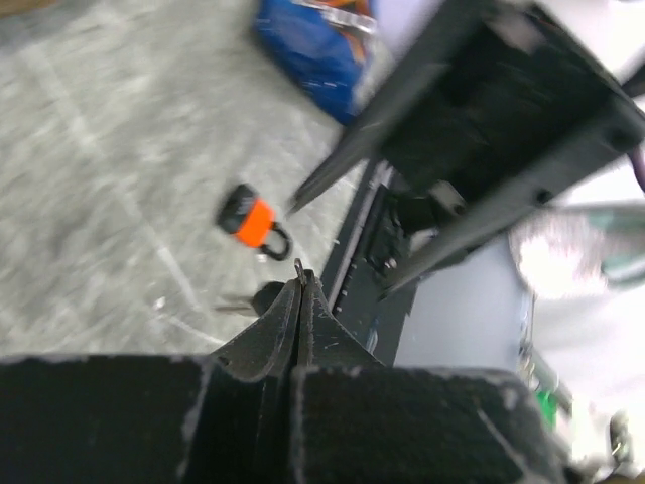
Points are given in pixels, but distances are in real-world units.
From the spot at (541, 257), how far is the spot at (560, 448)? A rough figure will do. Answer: 43 centimetres
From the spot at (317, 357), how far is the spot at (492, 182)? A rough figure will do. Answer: 15 centimetres
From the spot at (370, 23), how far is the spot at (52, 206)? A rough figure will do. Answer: 39 centimetres
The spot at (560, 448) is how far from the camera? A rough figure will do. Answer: 86 centimetres
